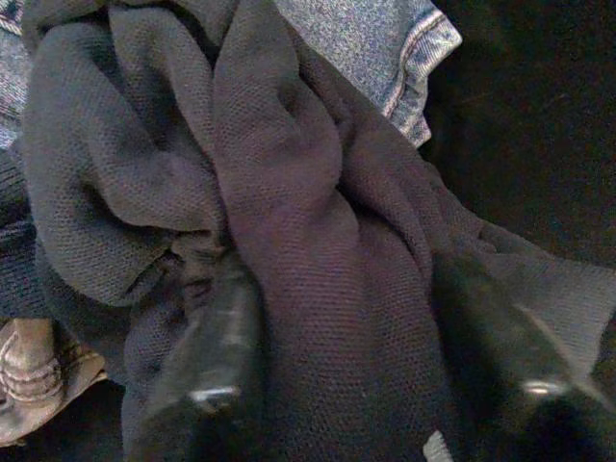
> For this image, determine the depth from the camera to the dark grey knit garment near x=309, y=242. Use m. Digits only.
0.07
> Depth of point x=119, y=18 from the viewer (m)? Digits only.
0.09
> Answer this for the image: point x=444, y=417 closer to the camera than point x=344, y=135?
Yes.
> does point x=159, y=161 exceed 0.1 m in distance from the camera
No.
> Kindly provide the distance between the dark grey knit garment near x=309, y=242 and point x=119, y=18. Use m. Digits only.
0.07
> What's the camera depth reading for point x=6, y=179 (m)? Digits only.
0.10
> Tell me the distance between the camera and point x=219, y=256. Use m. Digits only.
0.09
